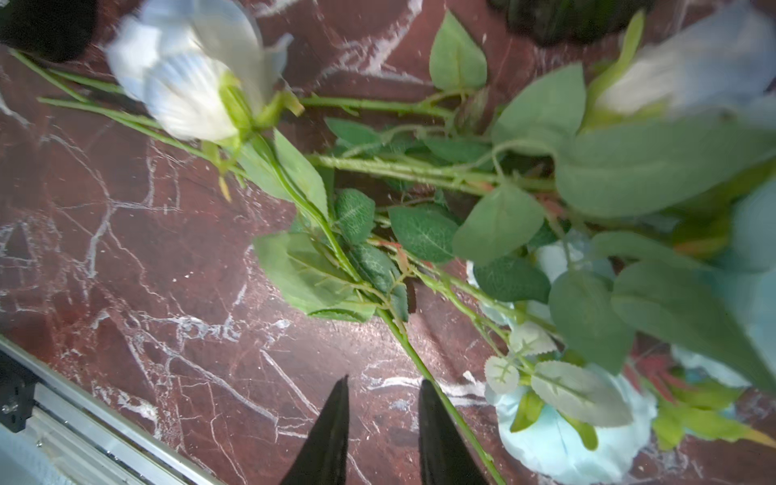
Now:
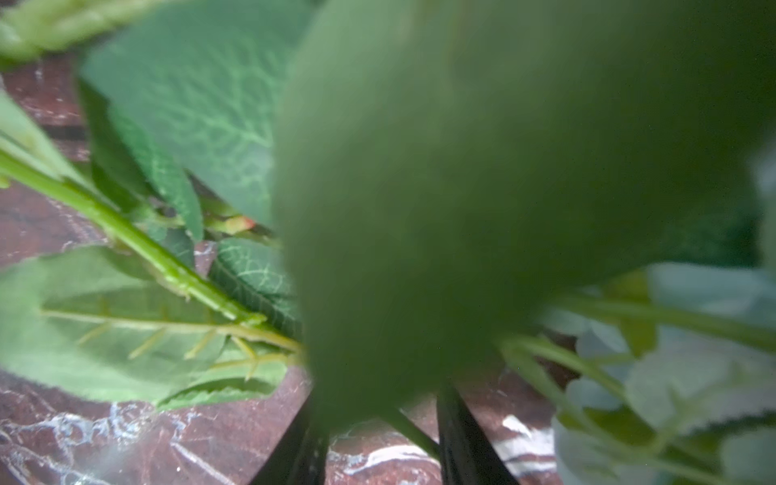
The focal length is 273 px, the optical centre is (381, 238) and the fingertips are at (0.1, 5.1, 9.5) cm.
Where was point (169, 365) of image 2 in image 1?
[329, 294]
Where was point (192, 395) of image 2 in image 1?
[329, 313]
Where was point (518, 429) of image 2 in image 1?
[470, 379]
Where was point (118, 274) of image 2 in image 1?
[312, 247]
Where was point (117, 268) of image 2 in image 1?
[312, 244]
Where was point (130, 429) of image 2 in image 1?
[234, 335]
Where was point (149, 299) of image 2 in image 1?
[321, 262]
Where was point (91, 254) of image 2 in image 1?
[305, 236]
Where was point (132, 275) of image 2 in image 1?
[316, 250]
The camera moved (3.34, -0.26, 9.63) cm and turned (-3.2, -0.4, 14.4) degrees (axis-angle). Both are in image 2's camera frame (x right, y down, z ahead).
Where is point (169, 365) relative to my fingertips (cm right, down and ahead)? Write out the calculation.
Same point in image 1: (329, 294)
Lens distortion: small
Without the rotation = (329, 294) rotated by (3.2, 0.4, -14.4) degrees = (345, 289)
Parallax in x = 345 - 169 = 176 px
Pixels from centre = 345 - 381 = -36 px
Depth = (focal length × move right - pixels from centre × move ahead) / parallax = (273 × 3.34 - (-36) × 9.63) / 176 = (911.82 - (-346.68)) / 176 = 1258.5 / 176 = 7.2 cm
Right of the camera ≈ -5.6 cm
Down from the camera ≈ 3.1 cm
Offset = (right, down, depth) - fingertips = (-5.6, 3.1, 7.2) - (0.1, 5.1, 9.5) = (-5.7, -2.0, -2.3) cm
Between the fingers? no
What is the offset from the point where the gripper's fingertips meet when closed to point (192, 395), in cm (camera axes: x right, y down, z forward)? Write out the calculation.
Same point in image 1: (329, 313)
Lens distortion: small
Without the rotation = (329, 313) rotated by (3.2, 0.4, -14.4) degrees = (350, 307)
Parallax in x = 350 - 192 = 158 px
Pixels from centre = 350 - 381 = -31 px
Depth = (focal length × move right - pixels from centre × move ahead) / parallax = (273 × 3.34 - (-31) × 9.63) / 158 = (911.82 - (-298.53)) / 158 = 1210.35 / 158 = 7.7 cm
Right of the camera ≈ -5.3 cm
Down from the camera ≈ 4.1 cm
Offset = (right, down, depth) - fingertips = (-5.3, 4.1, 7.7) - (0.1, 5.1, 9.5) = (-5.4, -1.0, -1.8) cm
Between the fingers? no
